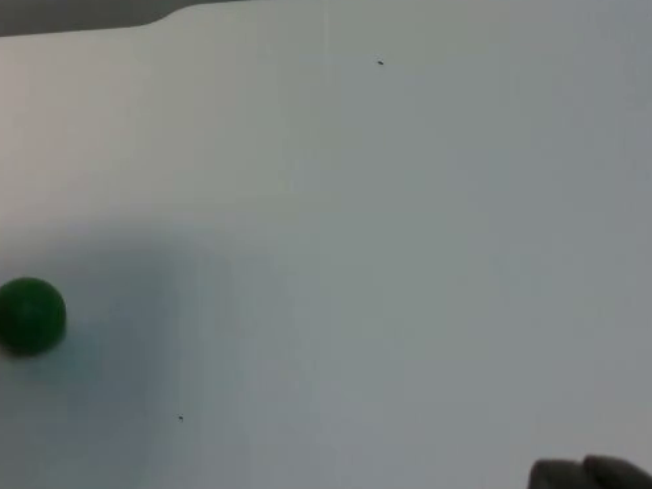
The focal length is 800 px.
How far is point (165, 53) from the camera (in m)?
0.68
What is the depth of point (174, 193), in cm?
56.4
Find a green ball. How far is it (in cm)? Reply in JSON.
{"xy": [28, 311], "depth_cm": 45.5}
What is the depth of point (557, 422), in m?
0.43
